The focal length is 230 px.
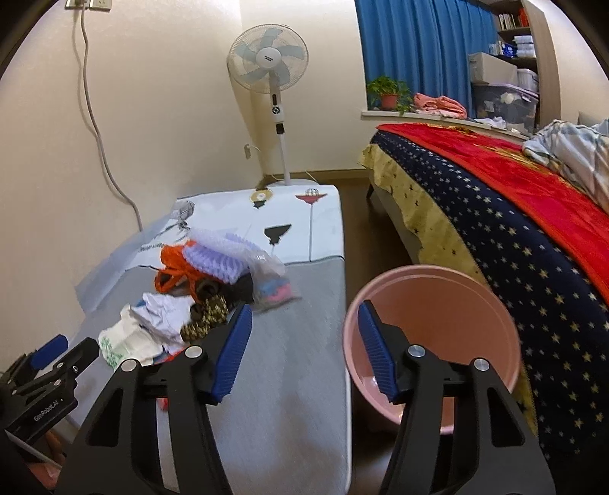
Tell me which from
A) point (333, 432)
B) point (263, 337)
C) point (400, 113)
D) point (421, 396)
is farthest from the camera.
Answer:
point (400, 113)

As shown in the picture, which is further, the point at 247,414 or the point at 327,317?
the point at 327,317

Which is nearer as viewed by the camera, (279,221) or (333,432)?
(333,432)

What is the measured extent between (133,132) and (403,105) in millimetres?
1758

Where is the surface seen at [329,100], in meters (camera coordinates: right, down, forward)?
(0.171, -0.992, 1.318)

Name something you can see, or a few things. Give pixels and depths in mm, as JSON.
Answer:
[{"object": "table", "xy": [301, 343], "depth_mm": 250}]

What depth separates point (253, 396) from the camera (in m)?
0.200

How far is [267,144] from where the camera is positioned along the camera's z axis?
4.953ft

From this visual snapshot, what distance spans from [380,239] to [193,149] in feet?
2.876

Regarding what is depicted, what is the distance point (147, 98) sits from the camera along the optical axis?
435 mm

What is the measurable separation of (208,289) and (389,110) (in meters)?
1.810

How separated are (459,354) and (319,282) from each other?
0.290 meters

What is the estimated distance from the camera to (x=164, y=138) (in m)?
0.553

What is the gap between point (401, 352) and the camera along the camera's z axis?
75mm

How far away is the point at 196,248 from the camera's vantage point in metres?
0.283

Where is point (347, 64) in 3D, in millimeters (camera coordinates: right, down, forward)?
(284, -1213, 1160)

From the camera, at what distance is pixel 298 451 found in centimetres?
14.7

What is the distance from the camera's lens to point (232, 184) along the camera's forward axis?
1.108 meters
